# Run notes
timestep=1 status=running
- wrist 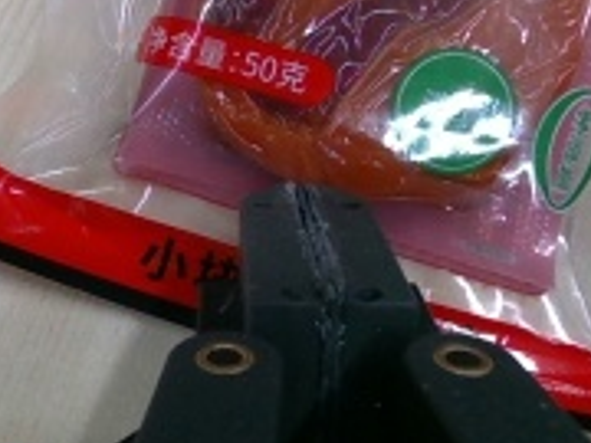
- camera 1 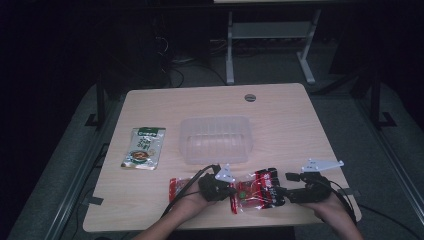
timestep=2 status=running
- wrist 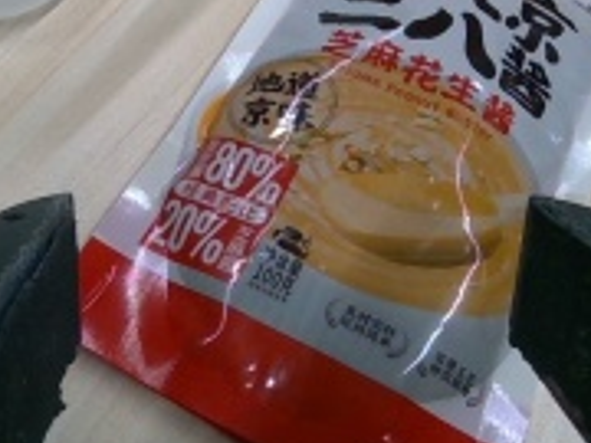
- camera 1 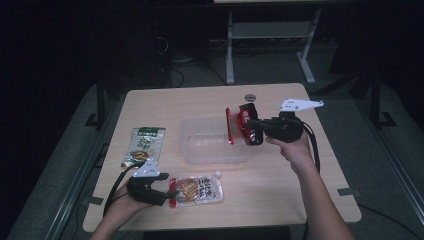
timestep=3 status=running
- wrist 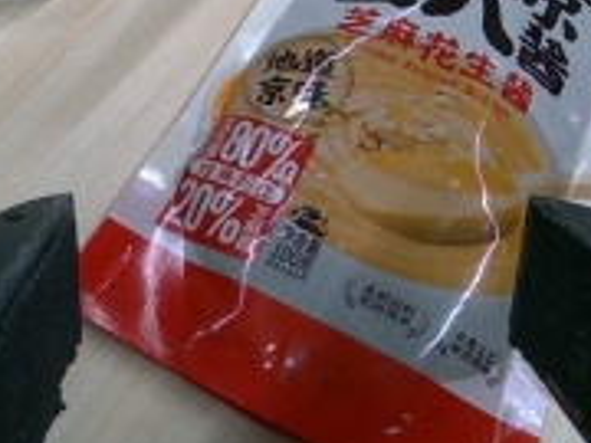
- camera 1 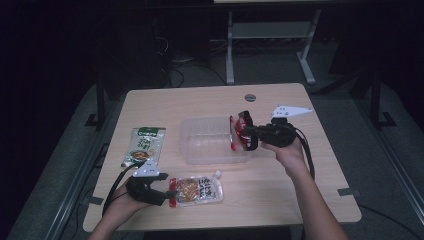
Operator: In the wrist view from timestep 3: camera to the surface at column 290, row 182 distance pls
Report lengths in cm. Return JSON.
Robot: {"result_cm": 14.6}
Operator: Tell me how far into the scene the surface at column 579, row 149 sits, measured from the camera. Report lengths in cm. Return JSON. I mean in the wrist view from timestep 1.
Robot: {"result_cm": 11.1}
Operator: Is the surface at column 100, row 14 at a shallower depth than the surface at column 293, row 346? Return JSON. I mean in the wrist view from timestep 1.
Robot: {"result": false}
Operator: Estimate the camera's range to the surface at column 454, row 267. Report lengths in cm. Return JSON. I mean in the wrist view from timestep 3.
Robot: {"result_cm": 14.4}
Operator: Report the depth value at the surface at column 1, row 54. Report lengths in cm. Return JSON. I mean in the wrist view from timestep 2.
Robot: {"result_cm": 16.8}
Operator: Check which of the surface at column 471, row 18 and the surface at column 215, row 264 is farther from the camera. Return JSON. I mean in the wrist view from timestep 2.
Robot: {"result": "surface at column 471, row 18"}
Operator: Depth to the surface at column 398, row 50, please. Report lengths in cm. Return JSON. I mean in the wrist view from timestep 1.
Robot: {"result_cm": 10.5}
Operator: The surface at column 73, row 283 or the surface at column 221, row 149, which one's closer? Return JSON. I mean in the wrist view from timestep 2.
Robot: {"result": "surface at column 73, row 283"}
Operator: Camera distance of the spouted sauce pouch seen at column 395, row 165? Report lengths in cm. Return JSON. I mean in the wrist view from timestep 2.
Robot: {"result_cm": 15.3}
